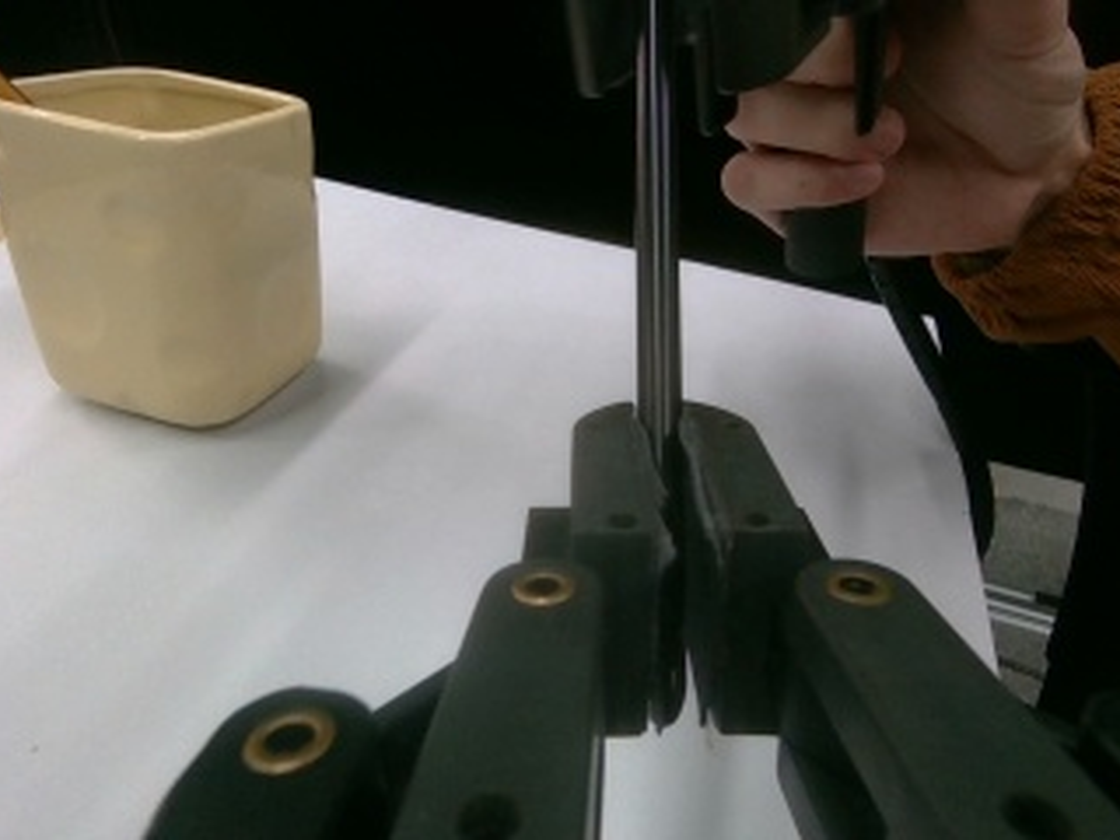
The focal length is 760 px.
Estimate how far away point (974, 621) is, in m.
0.252
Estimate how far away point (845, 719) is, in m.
0.061
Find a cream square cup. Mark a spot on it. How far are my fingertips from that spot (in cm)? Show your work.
Where the fingertips would meet: pixel (654, 464), depth ≈ 11.2 cm
Cream square cup: pixel (148, 166), depth ≈ 22.4 cm
Ahead = object depth − fingertip depth = 22.4 − 11.2 = 11.2 cm
Right of the fingertips ≈ -14.0 cm
Down from the fingertips ≈ -8.2 cm
Total distance = √(ahead² + right² + down²) = √(11.2² + (-14.0)² + (-8.2)²) = 19.7 cm
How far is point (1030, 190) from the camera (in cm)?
23.7
